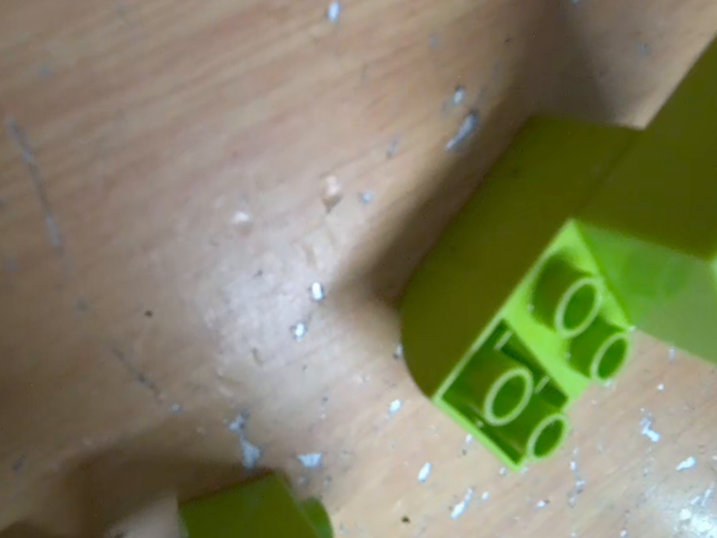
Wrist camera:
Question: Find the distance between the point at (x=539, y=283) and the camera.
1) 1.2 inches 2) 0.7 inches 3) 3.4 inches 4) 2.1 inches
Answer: 3)

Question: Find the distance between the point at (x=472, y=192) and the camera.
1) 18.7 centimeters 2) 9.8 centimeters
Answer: 2)

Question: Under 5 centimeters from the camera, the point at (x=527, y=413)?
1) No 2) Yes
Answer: 1)

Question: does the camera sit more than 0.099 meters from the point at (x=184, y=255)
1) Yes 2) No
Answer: 2)

